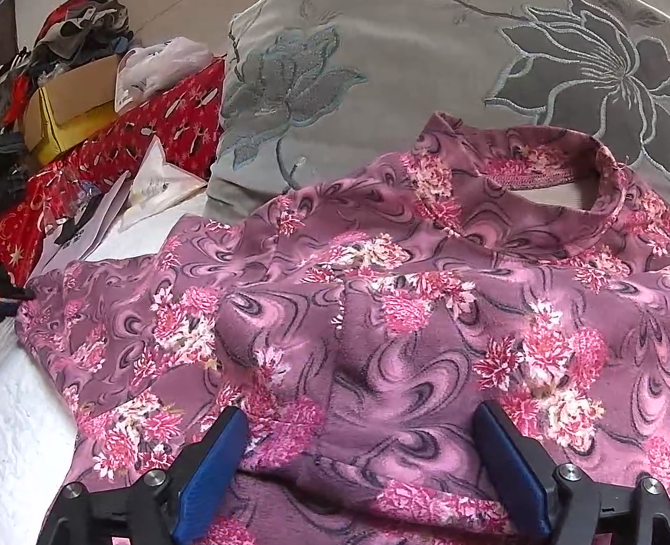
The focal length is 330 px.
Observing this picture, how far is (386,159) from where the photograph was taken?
7.89 inches

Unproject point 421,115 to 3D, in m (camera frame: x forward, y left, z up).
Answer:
(0.204, -0.057, 0.111)

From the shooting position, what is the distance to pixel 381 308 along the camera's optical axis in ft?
0.40

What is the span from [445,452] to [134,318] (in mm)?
182

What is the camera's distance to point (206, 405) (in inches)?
4.78

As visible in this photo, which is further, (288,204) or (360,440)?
(288,204)

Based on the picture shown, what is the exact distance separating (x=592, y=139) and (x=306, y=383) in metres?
0.21

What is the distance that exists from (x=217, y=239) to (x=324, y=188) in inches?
3.52

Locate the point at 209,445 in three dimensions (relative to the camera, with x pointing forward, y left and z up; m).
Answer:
(0.080, 0.038, -0.049)

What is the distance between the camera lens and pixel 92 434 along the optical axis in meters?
0.11

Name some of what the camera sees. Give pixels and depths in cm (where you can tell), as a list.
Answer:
- white bed [7, 434]
- grey pillow [405, 62]: 20.0 cm

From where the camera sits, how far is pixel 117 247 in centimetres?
35.9

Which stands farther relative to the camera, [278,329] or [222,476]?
[278,329]

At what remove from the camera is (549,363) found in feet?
0.31

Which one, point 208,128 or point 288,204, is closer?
point 288,204

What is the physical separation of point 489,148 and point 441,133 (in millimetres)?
33

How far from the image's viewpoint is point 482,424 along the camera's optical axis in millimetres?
85

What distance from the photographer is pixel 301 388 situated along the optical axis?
0.362 ft
